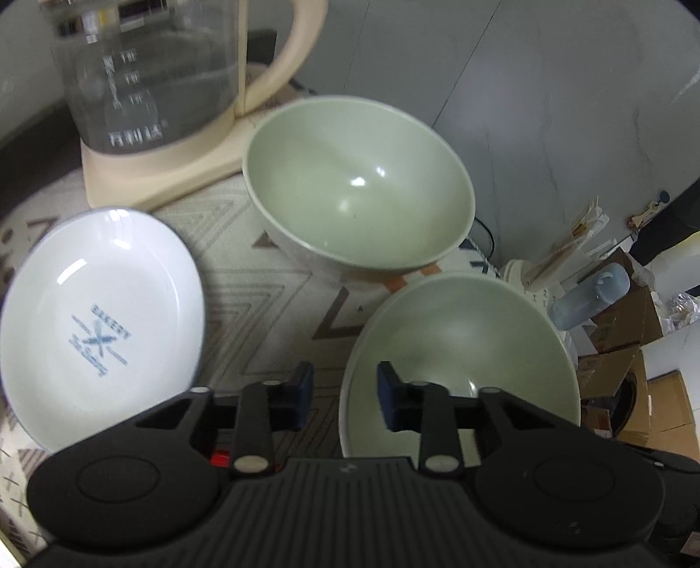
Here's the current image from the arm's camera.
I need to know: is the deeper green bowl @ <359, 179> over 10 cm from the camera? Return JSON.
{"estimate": true}
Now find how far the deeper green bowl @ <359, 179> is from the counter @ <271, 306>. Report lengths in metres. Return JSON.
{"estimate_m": 0.13}
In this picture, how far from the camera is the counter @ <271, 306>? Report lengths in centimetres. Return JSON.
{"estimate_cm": 22}
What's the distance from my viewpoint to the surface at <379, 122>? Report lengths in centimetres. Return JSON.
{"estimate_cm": 23}
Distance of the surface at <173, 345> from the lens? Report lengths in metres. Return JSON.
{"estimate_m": 0.19}
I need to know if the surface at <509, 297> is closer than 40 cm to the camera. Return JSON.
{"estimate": true}
